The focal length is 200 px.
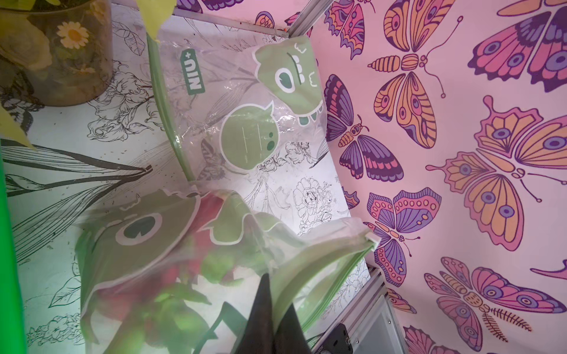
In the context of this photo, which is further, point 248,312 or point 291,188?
point 291,188

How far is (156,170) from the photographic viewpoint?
32.9 cm

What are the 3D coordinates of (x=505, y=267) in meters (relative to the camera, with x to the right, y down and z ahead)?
(0.451, 0.172, 0.387)

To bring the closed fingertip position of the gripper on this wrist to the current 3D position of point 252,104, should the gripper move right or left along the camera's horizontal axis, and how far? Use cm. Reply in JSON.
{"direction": "left", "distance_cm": 3.7}

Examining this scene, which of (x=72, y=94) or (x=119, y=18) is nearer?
(x=72, y=94)

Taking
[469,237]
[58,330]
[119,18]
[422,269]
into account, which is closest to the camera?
[58,330]

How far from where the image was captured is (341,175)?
63.1 cm

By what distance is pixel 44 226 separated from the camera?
24.7 cm

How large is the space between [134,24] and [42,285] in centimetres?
39.4

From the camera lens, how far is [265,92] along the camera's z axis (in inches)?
13.61

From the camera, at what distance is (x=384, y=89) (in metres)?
0.484

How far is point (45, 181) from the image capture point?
255 mm

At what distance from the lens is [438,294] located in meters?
0.492

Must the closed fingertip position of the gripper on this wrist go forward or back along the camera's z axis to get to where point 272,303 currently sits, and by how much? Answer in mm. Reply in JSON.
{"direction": "back", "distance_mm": 20}

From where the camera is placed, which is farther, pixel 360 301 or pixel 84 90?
pixel 360 301

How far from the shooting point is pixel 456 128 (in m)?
0.398

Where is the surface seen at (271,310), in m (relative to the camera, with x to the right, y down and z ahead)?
(-0.001, 0.047, 0.072)

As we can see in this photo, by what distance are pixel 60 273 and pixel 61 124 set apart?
7.32 inches

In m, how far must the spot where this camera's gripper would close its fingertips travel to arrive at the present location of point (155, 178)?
0.304

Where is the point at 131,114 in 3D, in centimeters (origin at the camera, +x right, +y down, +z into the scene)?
(-23.3, -9.0, 32.4)

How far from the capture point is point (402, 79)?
1.482ft

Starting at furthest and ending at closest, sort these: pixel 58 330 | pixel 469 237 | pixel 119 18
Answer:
pixel 469 237 > pixel 119 18 > pixel 58 330

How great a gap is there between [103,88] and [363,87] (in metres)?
0.547

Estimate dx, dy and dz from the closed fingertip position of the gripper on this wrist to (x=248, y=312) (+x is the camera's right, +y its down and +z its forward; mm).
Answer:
(-25, 76, 97)

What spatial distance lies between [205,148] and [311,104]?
0.216m

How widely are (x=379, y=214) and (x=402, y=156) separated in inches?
6.59

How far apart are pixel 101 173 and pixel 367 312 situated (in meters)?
0.664
